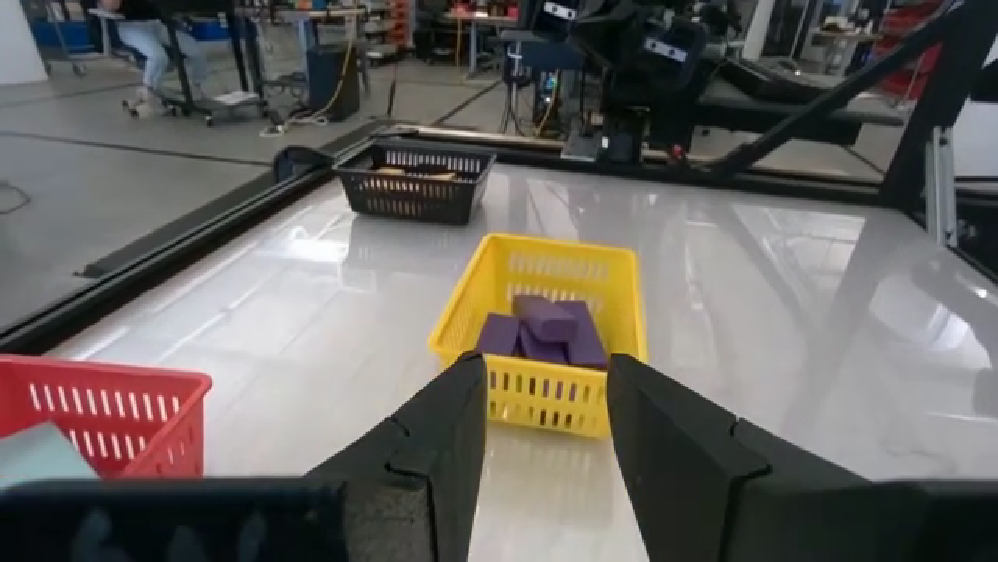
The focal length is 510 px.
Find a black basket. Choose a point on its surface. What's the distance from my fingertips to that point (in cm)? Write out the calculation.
Where the fingertips would meet: pixel (550, 374), depth ~ 11.0 cm
Black basket: pixel (414, 195), depth ~ 55.7 cm
Forward = object depth - fingertip depth = 55.7 - 11.0 = 44.7 cm
Right of the fingertips ~ -10.9 cm
Down from the fingertips ~ -11.8 cm
Distance = sqrt(forward**2 + right**2 + down**2) = sqrt(44.7**2 + (-10.9)**2 + (-11.8)**2) = 47.5 cm
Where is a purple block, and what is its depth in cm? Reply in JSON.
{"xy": [549, 320], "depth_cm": 32.8}
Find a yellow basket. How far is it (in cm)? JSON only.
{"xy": [546, 395], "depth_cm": 27.8}
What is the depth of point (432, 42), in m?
5.609
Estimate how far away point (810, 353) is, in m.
0.393
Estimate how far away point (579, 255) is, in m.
0.398
